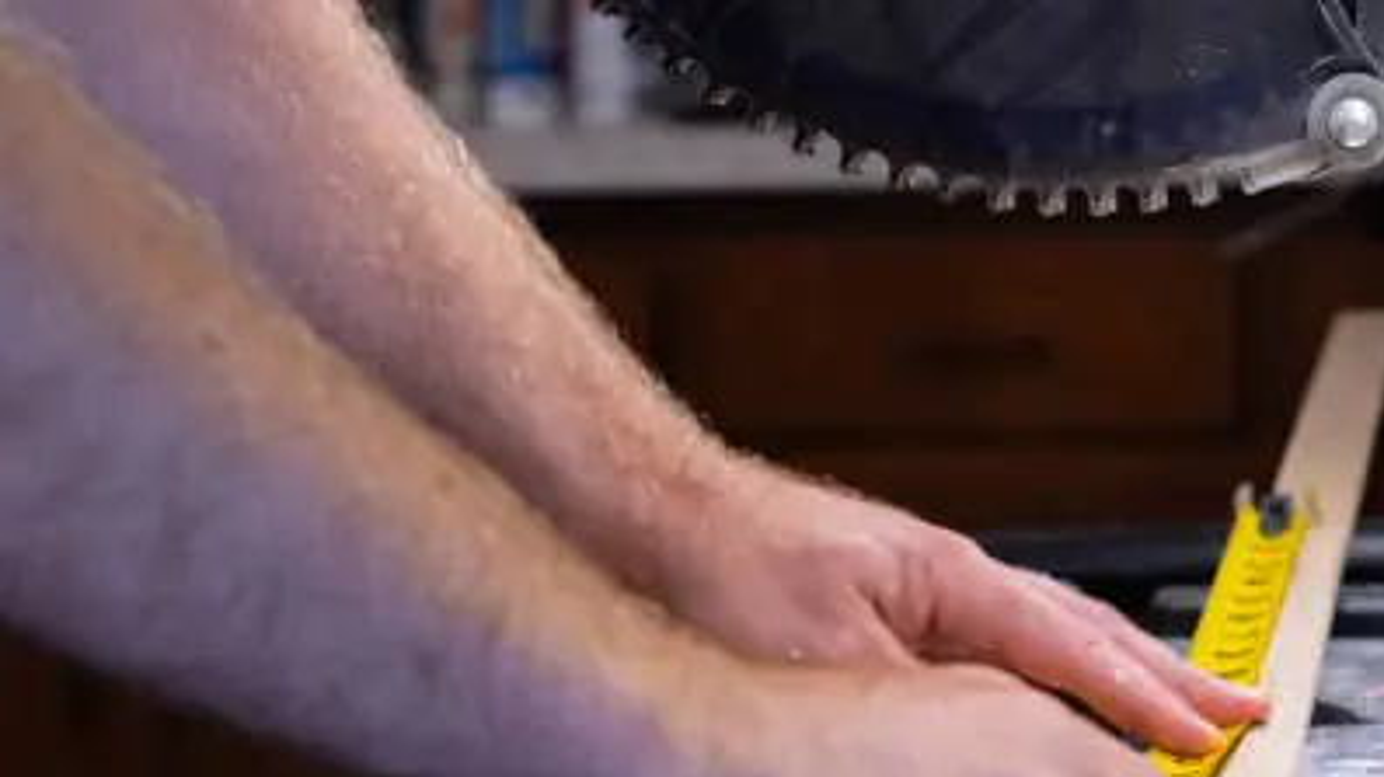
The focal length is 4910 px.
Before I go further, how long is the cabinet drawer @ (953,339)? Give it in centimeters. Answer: Somewhere around 37.9 centimeters.
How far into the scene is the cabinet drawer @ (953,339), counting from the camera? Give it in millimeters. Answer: Maybe 3261 millimeters.
